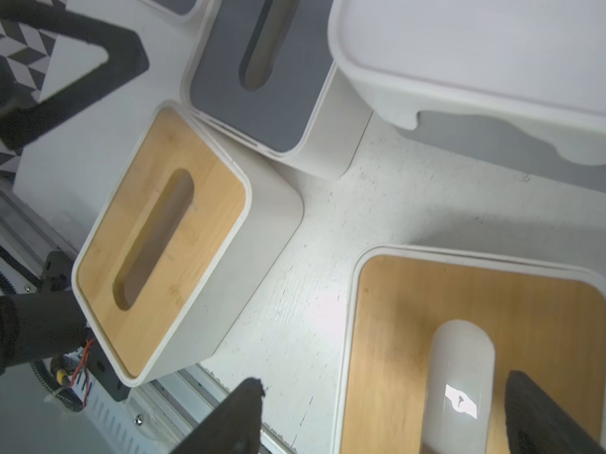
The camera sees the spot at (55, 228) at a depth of 44.0 centimeters.
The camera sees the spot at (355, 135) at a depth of 20.9 centimeters.
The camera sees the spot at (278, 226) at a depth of 22.6 centimeters.
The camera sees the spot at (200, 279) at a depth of 21.1 centimeters.
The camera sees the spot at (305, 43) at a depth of 18.1 centimeters.
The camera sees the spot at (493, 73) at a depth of 9.7 centimeters.
